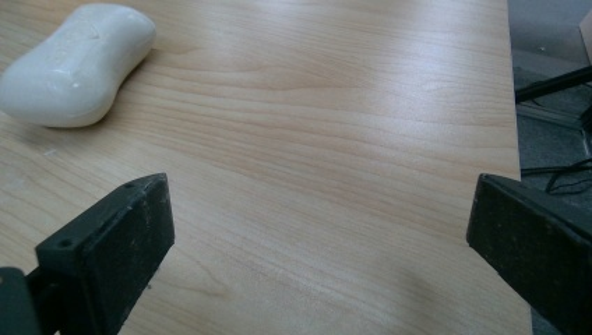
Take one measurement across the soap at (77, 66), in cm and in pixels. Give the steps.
Real size ≈ 4.9 cm
Opposite edges: (51, 35), (111, 106)
Size in the image = sqrt((111 - 51)^2 + (106 - 35)^2) = 93 px
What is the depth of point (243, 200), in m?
0.130
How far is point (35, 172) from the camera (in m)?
0.139
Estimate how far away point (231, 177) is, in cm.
13.8
